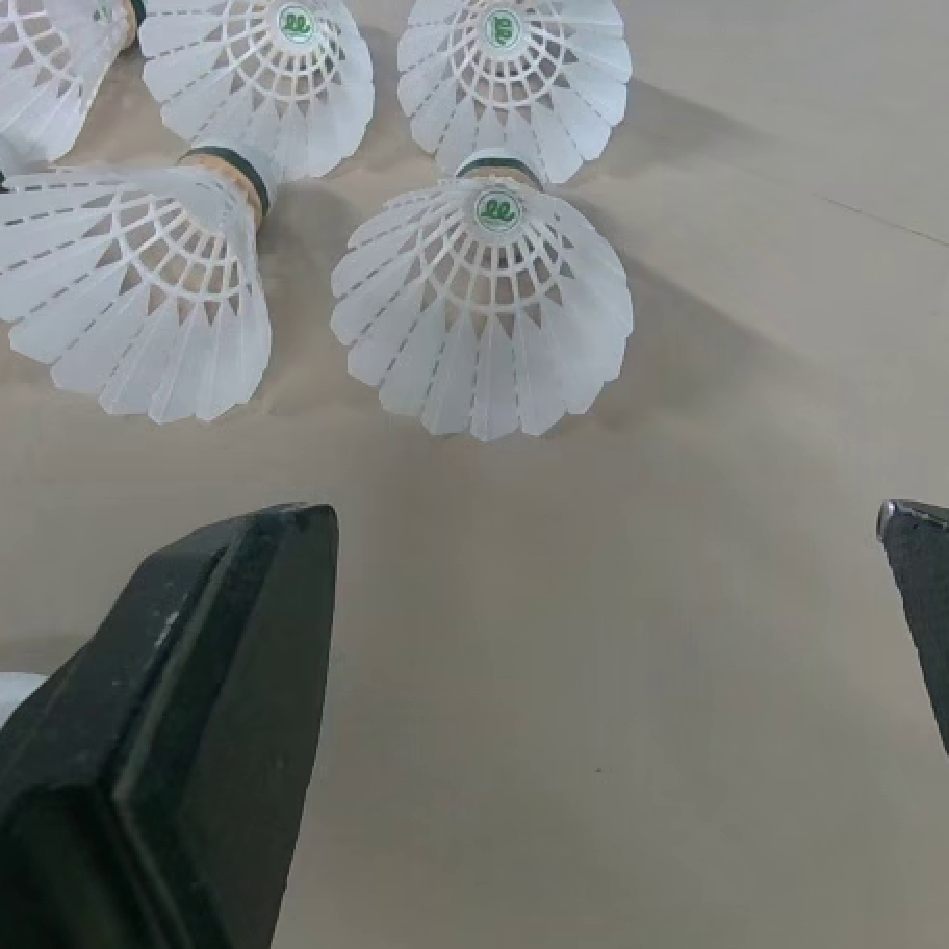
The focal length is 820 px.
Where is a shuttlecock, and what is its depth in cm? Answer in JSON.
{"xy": [259, 55], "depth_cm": 24.3}
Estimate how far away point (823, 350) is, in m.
0.203
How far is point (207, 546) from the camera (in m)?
0.075
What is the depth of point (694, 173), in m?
0.242
